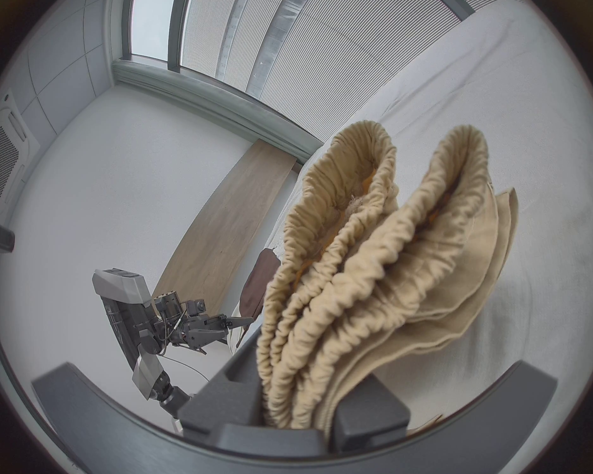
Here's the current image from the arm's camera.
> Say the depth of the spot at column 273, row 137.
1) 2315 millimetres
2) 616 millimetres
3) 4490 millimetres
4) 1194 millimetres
4) 1194 millimetres
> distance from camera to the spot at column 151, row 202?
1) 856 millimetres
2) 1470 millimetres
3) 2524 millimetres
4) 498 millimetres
1) 856 millimetres
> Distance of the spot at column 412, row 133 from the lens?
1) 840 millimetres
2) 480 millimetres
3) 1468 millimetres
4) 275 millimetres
4) 275 millimetres
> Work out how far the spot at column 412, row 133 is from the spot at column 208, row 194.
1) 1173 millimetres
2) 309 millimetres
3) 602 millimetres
1) 1173 millimetres
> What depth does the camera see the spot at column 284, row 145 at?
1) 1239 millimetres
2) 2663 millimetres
1) 1239 millimetres
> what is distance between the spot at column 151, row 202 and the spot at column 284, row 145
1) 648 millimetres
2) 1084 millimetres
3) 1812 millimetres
2) 1084 millimetres
